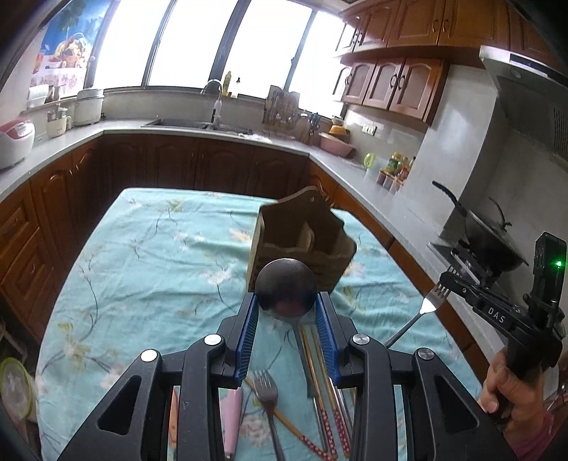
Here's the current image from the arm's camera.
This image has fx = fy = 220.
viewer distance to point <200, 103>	1.55 meters
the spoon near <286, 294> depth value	0.11 meters
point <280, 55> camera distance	1.45 meters
